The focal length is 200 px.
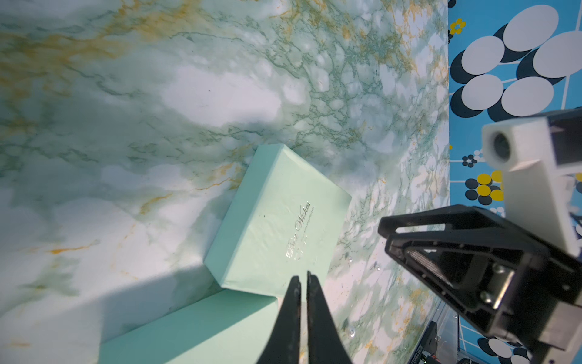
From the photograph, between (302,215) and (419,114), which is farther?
(419,114)

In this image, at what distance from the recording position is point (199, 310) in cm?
13.4

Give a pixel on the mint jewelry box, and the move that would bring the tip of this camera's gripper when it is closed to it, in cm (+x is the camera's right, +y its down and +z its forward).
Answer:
(277, 217), offset (-1.4, -2.2, 4.7)

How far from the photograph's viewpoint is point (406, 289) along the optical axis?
376 millimetres

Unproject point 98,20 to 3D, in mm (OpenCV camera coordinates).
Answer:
(-103, -74, 105)

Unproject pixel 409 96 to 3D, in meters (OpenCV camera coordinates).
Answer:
(0.195, -0.126, 0.355)

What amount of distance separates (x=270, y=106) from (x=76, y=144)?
121 millimetres

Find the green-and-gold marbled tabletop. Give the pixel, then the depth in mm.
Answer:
[189,95], 134 mm

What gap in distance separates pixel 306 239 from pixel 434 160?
0.427 metres

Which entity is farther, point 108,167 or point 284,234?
point 284,234

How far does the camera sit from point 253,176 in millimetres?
151

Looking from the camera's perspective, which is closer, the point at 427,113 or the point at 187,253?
the point at 187,253

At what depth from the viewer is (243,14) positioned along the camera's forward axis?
0.510ft

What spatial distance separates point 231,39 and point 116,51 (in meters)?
0.070

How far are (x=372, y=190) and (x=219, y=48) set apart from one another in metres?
0.240

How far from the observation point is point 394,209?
13.02 inches

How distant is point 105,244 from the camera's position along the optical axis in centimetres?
11.0

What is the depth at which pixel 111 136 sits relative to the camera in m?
0.110

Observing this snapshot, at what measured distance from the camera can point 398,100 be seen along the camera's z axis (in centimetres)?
32.7
